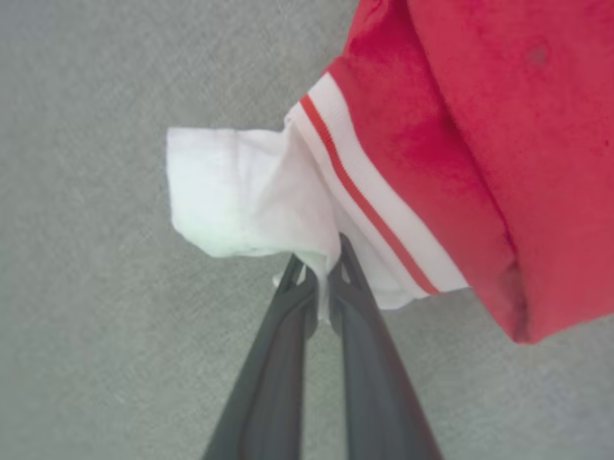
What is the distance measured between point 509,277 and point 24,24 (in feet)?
0.981

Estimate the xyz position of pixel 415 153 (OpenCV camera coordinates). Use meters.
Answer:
(0.041, -0.029, 0.115)

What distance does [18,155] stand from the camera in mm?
192

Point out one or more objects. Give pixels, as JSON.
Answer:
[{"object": "white sleeve", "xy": [230, 191]}]

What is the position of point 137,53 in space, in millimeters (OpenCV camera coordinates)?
(-87, -91, 163)

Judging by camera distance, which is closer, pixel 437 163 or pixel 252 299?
pixel 437 163

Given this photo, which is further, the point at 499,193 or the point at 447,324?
the point at 447,324

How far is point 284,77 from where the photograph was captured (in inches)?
5.55

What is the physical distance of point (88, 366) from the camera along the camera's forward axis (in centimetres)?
18.9

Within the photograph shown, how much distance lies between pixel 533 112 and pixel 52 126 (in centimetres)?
23.9

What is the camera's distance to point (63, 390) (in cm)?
19.6

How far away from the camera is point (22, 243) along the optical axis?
0.194 metres

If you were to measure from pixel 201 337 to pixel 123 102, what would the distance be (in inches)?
5.06

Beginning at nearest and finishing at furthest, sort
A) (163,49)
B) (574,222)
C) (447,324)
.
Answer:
1. (574,222)
2. (447,324)
3. (163,49)

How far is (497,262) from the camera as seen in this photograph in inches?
4.64

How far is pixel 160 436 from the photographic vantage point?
0.597 ft

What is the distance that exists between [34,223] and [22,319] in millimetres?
61

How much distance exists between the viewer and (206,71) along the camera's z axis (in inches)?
5.99
